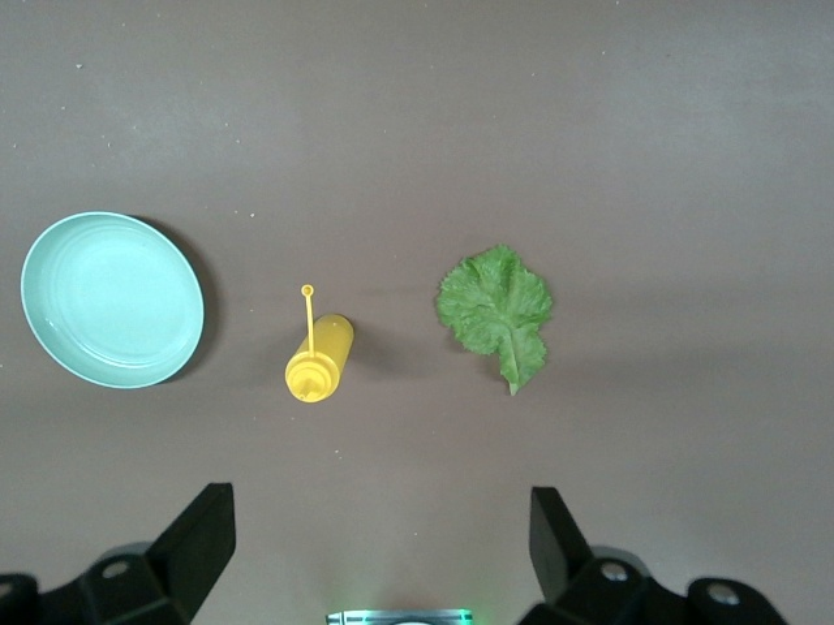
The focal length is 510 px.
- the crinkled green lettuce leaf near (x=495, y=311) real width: 6 in
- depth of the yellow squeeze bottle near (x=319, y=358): 17 in
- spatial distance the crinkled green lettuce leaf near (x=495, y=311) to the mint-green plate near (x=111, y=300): 17 in
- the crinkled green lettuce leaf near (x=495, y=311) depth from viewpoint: 22 in
